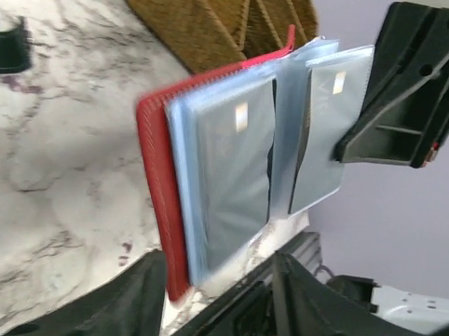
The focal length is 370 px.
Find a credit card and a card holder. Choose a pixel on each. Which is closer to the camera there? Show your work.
Credit card: at (331, 127), depth ≈ 20.5 cm
Card holder: at (154, 173), depth ≈ 13.4 cm
Depths: 13.4 < 20.5
Closer to the camera: card holder
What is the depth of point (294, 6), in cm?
58.6
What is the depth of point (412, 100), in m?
0.251
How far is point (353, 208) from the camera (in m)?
0.745
